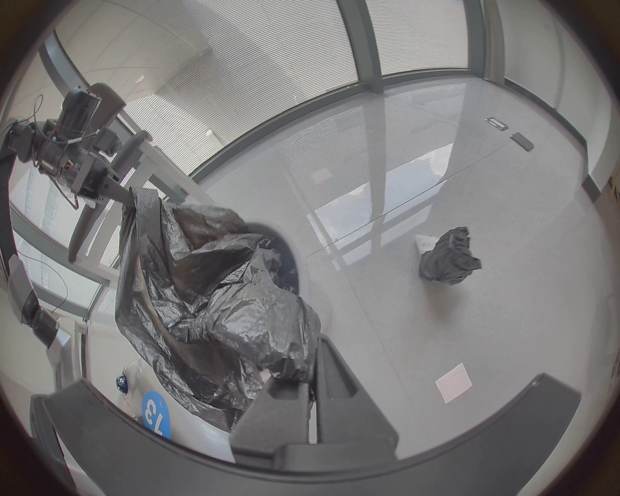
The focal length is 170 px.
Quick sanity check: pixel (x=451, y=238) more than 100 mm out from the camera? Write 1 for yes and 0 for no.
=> 1
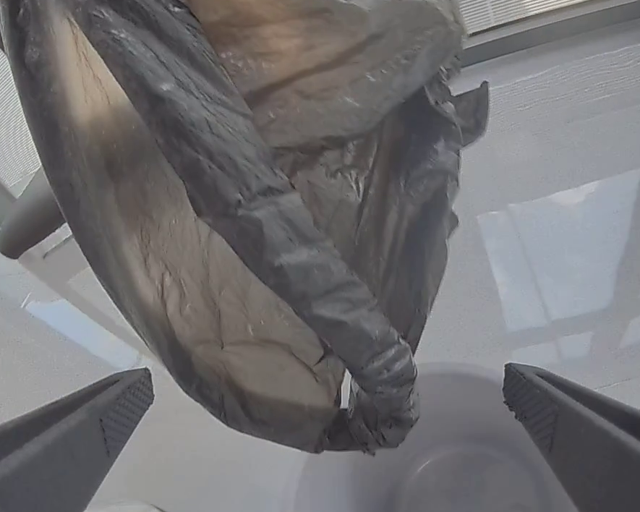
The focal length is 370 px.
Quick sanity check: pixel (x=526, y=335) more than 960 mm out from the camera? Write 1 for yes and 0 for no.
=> 0
